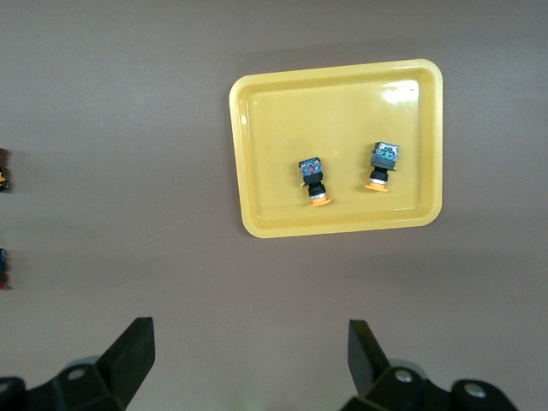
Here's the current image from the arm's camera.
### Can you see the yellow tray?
yes

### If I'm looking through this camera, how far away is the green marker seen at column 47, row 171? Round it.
can't see any green marker

